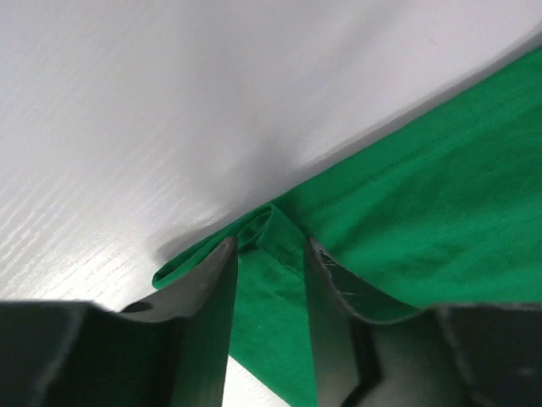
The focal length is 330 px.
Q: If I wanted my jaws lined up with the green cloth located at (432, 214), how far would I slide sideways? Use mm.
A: Measured sideways from the fingers, the position of the green cloth located at (432, 214) is 81mm to the right.
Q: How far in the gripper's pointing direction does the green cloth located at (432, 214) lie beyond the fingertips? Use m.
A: The green cloth located at (432, 214) lies ahead of the gripper tips, along the gripper axis, by 0.016m.
